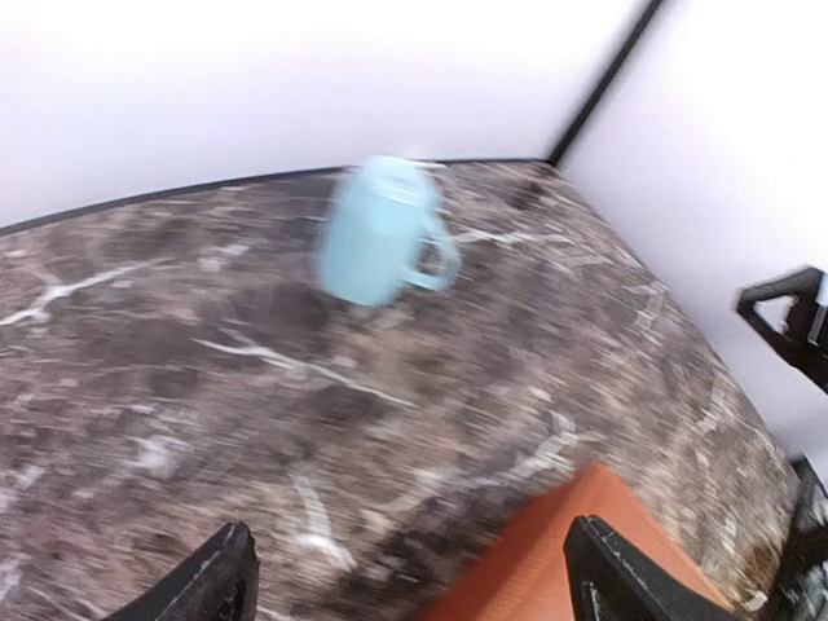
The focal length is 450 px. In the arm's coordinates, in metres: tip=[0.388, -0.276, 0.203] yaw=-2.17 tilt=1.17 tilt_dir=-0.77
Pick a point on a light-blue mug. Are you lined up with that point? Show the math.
Light-blue mug: at (383, 219)
Going straight down, the gripper lands at: (299, 597)
Error right in the image: about 0.015 m
Error up in the image: about 0.242 m
Image right, in the arm's axes = (cos(yaw), sin(yaw)) = (cos(-2.17), sin(-2.17)) = (-0.564, -0.826)
Image up, in the arm's axes = (-sin(yaw), cos(yaw)) = (0.826, -0.564)
Move = error right * image right + error up * image up = 0.015 * (-0.564, -0.826) + 0.242 * (0.826, -0.564) = (0.191, -0.149) m
Goal = tip + move = (0.388, -0.276) + (0.191, -0.149) = (0.579, -0.425) m
Distance to move = sqrt(0.191^2 + (-0.149)^2) = 0.242 m
Lined up (within 0.02 m)? 0.242 >= 0.02, so no
